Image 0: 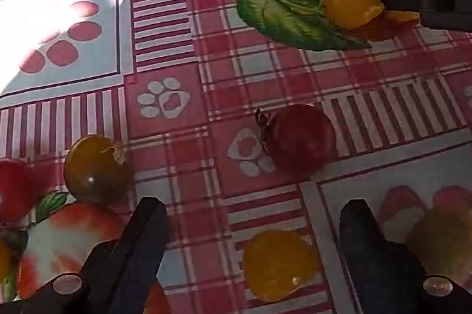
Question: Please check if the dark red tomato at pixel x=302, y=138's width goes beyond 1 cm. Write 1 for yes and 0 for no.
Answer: 1

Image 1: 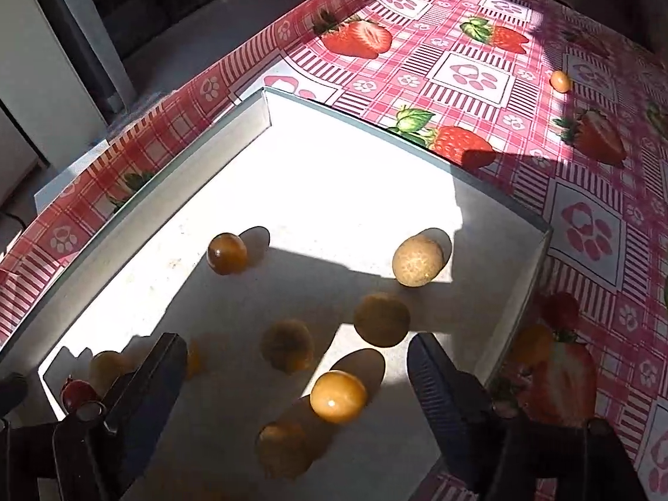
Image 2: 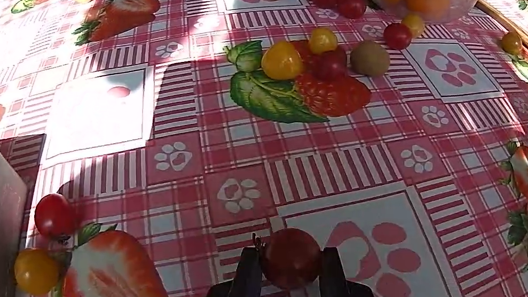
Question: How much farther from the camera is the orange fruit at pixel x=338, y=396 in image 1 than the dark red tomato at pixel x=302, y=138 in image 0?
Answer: 2.2 cm

